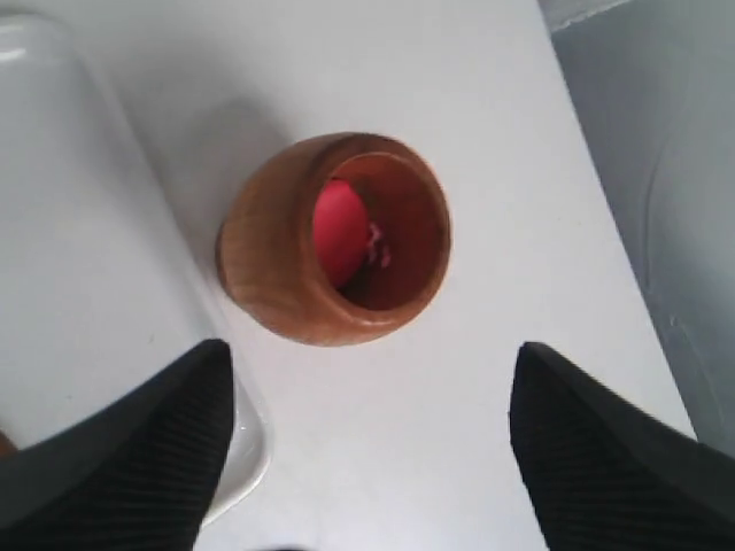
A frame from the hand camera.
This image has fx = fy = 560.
closest between the mortar at [258, 264] and the point at [479, 206]	The mortar at [258, 264].
closest between the point at [457, 80] and the point at [17, 123]	The point at [17, 123].
closest between the point at [548, 106] and the point at [597, 464]	The point at [597, 464].
direct distance the mortar at [258, 264]–the point at [457, 80]	0.260 metres.
the point at [721, 24] z-depth	0.501 metres.
depth of the point at [509, 311]	0.452 metres.
measured distance the point at [597, 464] to the point at [548, 106]	0.466 metres.
